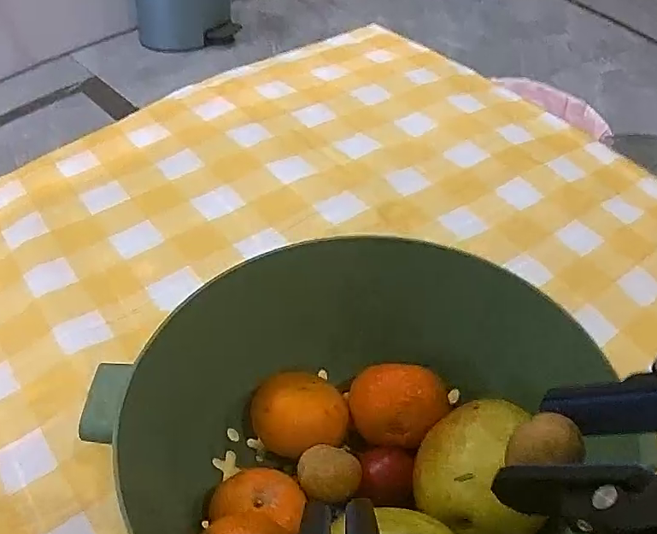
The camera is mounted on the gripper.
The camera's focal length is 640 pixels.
the green bowl at (342, 298) depth (from camera): 29.7 cm
straight-line distance the cloth at (0, 272) to the small brown fruit at (331, 473): 26.4 cm
lens-to-cloth at (0, 272) distance: 37.9 cm
depth margin point (548, 40) over point (613, 142): 96.5 cm
viewer distance to the small brown fruit at (331, 473): 25.2 cm
lens-to-point (96, 61) distance: 150.3 cm
